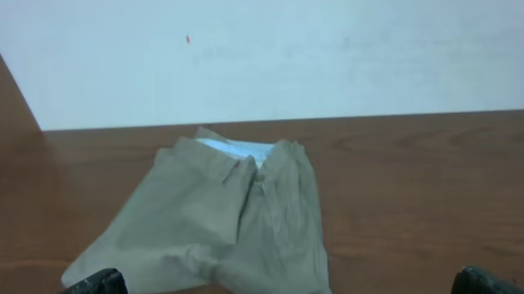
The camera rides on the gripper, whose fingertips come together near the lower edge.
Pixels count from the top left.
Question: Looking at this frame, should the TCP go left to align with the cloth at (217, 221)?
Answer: Yes

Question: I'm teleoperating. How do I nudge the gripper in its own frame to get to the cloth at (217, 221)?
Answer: 87 mm to the left, then 176 mm down, then 274 mm forward

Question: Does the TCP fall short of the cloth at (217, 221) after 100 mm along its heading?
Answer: Yes

